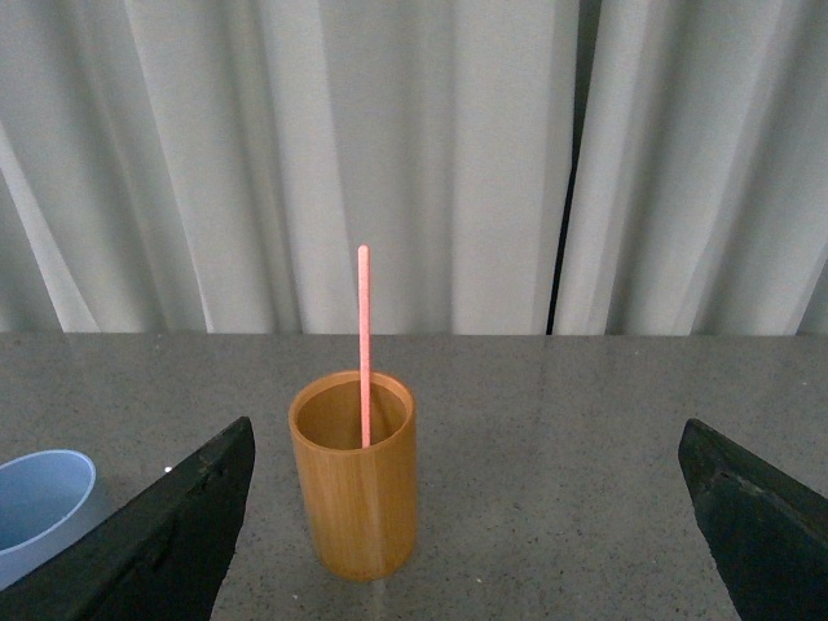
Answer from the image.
To line up with the blue cup, the gripper must shift left.
Relative to the camera, the blue cup sits at a depth of 34 cm.
On the wrist cam picture, the blue cup is away from where the fingers aim, vertically, by 21 cm down.
